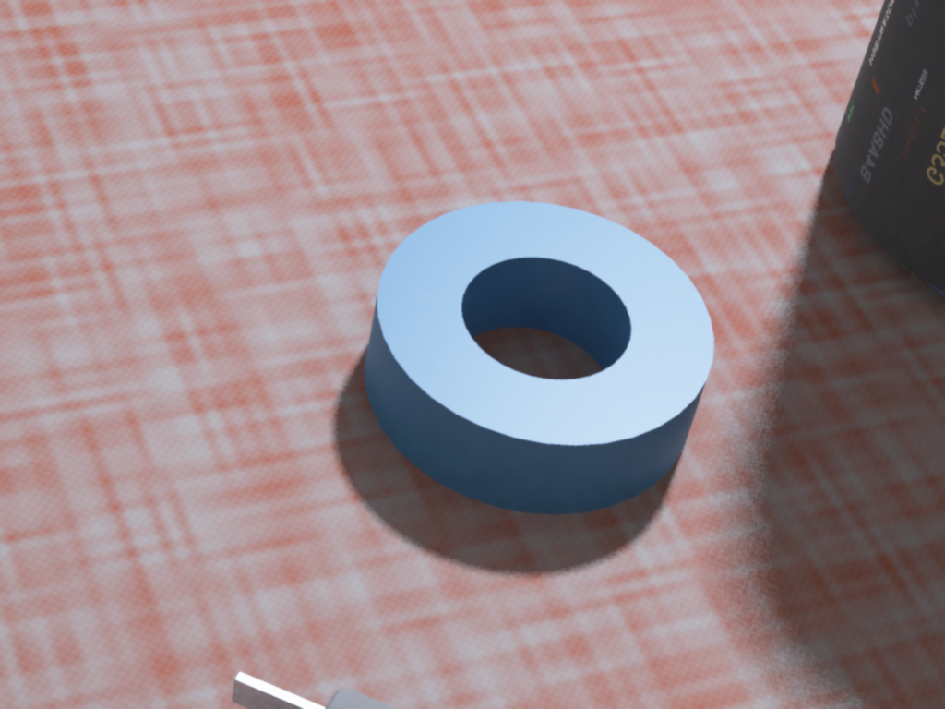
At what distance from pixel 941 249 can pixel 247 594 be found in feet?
0.530

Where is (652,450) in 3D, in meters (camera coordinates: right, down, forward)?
(0.033, 0.017, 0.403)

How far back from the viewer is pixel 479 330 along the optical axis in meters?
0.434

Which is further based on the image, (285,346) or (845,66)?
(845,66)

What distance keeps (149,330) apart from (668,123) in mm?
132

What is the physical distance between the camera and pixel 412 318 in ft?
1.337

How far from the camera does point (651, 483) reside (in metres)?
0.413

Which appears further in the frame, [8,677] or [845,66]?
[845,66]

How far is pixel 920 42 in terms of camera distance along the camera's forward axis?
43.5 centimetres

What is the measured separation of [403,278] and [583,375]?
42 millimetres

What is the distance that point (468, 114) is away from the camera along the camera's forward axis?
1.578 feet

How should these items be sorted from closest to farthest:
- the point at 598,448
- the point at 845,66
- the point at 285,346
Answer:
the point at 598,448 < the point at 285,346 < the point at 845,66

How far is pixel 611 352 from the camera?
42.8 cm

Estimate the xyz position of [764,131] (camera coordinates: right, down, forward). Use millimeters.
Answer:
(64, -49, 493)

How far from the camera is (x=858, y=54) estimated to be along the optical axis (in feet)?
1.699

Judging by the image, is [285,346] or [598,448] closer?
[598,448]

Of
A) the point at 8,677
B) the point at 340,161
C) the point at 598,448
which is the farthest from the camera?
the point at 340,161

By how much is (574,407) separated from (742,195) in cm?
9.7

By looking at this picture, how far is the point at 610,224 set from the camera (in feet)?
1.424

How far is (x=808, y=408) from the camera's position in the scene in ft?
1.425

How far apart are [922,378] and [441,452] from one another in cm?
10.6

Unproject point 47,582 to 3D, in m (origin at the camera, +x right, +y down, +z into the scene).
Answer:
(-0.072, 0.039, 0.377)

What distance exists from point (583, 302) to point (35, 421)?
0.347 ft
